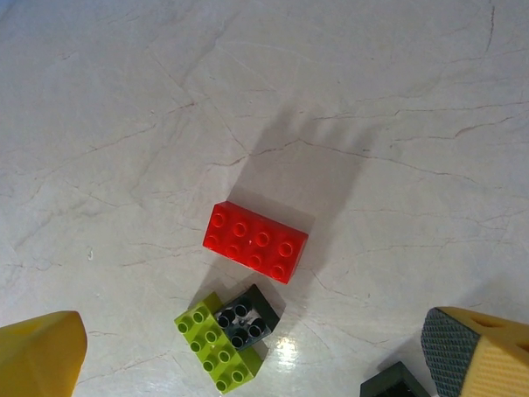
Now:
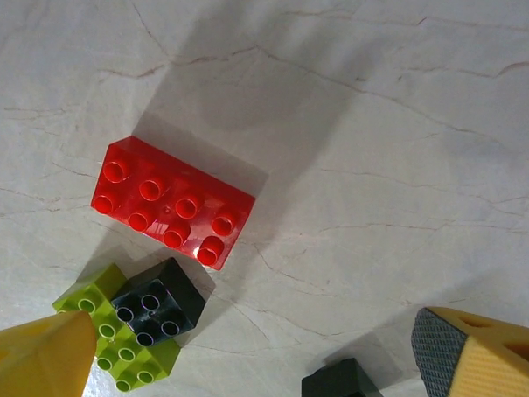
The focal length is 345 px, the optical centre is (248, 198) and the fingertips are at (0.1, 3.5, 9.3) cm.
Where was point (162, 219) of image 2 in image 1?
[247, 249]
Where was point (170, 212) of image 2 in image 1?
[252, 244]
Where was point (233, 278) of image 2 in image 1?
[298, 298]
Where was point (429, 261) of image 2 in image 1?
[444, 272]
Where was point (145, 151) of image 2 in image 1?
[236, 207]
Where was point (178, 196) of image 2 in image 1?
[257, 232]
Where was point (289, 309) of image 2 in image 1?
[343, 321]
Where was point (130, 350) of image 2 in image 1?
[226, 352]
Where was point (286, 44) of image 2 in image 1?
[316, 135]
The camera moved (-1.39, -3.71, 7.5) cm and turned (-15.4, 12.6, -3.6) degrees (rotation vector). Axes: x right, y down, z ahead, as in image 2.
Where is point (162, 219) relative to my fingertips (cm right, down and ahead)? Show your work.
Match in image 1: (247, 249)
Lens distortion: small
Without the rotation = (247, 249) rotated by (15.4, -12.6, 3.6) degrees = (169, 153)
Shift in y = 153 - 219 = -66 px
Pixels from centre = 153 - 198 = -45 px
Depth = (focal length * move down - pixels from centre * move ahead) / shift = (345 * (-3.71) - (-45) * 7.5) / (-66) = (-1279.95 - (-337.5)) / (-66) = -942.45 / (-66) = 14.3 cm
Right of the camera = (x - centre x) * depth / focal length = (162 - 248) * 14.3 / 345 = -3.6 cm
Down from the camera = (y - centre y) * depth / focal length = (219 - 198) * 14.3 / 345 = 0.9 cm
From the fingertips = (right, down, depth) - fingertips = (-3.6, 0.9, 14.3) - (0.1, 3.5, 9.3) = (-3.7, -2.6, 5.0) cm
If I closed now, would that point be between the fingertips? no
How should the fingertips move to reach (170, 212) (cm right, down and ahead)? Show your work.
Match in image 1: (252, 244)
Lens distortion: small
Without the rotation = (252, 244) rotated by (15.4, -12.6, 3.6) degrees = (175, 148)
Shift in y = 148 - 212 = -64 px
Pixels from centre = 148 - 198 = -50 px
Depth = (focal length * move down - pixels from centre * move ahead) / shift = (345 * (-3.71) - (-50) * 7.5) / (-64) = (-1279.95 - (-375)) / (-64) = -904.95 / (-64) = 14.1 cm
Right of the camera = (x - centre x) * depth / focal length = (170 - 248) * 14.1 / 345 = -3.2 cm
Down from the camera = (y - centre y) * depth / focal length = (212 - 198) * 14.1 / 345 = 0.6 cm
From the fingertips = (right, down, depth) - fingertips = (-3.2, 0.6, 14.1) - (0.1, 3.5, 9.3) = (-3.3, -2.9, 4.8) cm
If I closed now, would that point be between the fingertips? no
